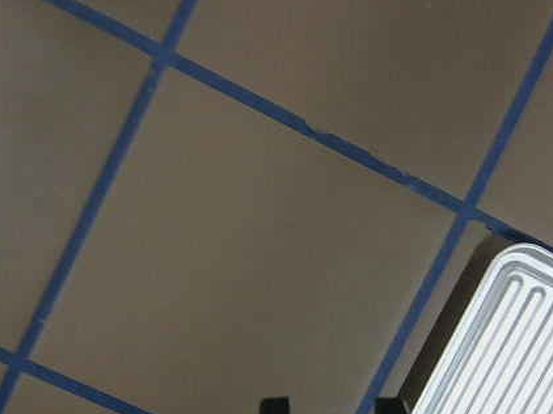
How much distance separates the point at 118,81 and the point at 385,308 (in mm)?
248

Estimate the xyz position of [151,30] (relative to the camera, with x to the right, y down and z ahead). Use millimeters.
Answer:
(-85, -119, 417)

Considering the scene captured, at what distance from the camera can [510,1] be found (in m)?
0.428

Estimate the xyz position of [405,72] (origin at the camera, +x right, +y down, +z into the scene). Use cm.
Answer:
(9.1, -9.4, 42.9)

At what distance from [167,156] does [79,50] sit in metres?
0.091

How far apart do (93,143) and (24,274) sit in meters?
0.105

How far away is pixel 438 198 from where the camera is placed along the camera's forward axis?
0.439m

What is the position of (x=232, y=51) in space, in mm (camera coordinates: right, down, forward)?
(-30, -107, 421)

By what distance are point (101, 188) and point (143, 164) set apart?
3.3cm

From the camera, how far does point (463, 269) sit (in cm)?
44.5

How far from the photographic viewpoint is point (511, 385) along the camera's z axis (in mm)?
455

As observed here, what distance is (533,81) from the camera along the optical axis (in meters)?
0.434

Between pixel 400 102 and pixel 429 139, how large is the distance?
34 mm

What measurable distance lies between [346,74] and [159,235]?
0.569ft

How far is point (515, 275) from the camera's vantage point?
44.6 cm

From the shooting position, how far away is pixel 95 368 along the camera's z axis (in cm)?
43.9

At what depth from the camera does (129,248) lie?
1.414 ft

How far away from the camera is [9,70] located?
1.362 feet
